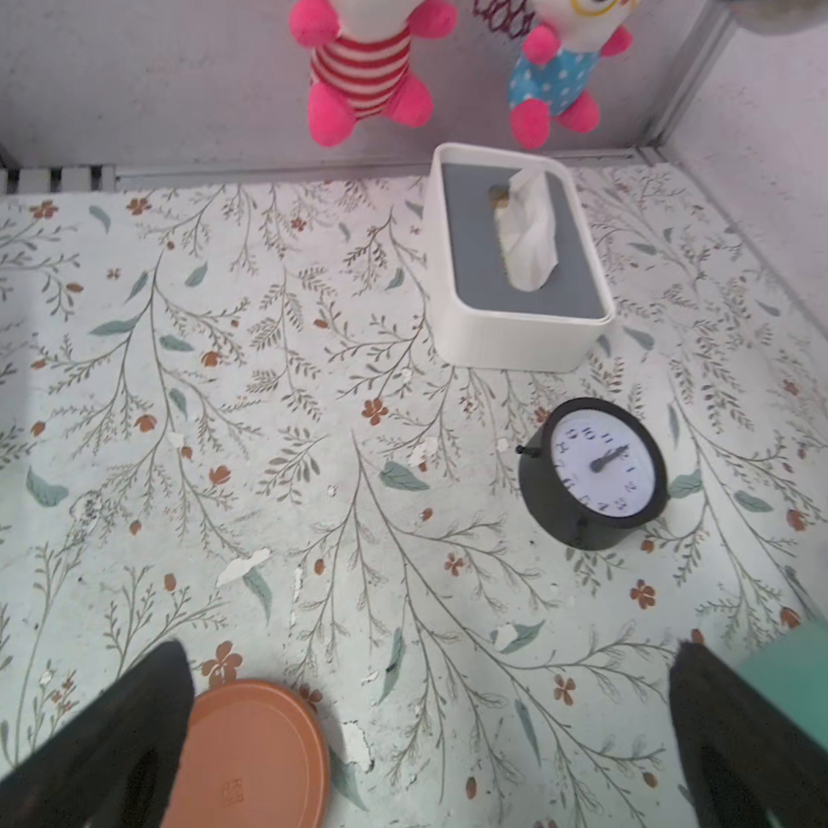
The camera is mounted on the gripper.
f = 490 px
Which way the brown-orange lid moves to reach the clock, left or right in the image: right.
the depth move for the tissue box at 498,327 to reach the brown-orange lid, relative to the camera, is closer
the depth move for the clock to reach the brown-orange lid, relative to the camera, is closer
The side of the image the brown-orange lid must move toward to reach the tissue box at 498,327 is the right.
